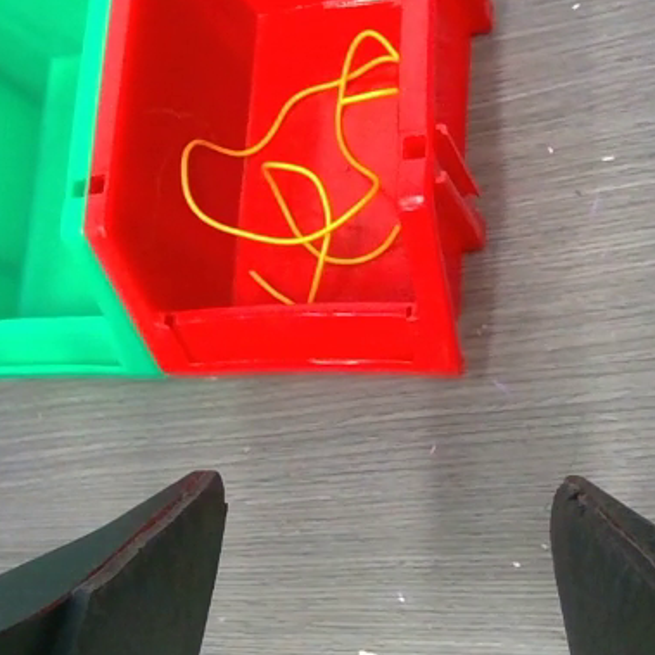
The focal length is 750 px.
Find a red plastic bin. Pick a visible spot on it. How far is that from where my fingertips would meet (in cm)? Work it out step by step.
Where the fingertips would meet: pixel (382, 492), depth ≈ 14.9 cm
Red plastic bin: pixel (225, 42), depth ≈ 31.0 cm
Ahead = object depth - fingertip depth = 31.0 - 14.9 = 16.1 cm
Right of the fingertips ≈ -6.9 cm
Down from the fingertips ≈ -16.8 cm
Straight-line distance = √(ahead² + right² + down²) = √(16.1² + (-6.9)² + (-16.8)²) = 24.3 cm
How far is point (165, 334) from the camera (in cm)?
27.2
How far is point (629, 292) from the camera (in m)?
0.26
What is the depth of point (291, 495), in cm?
29.8
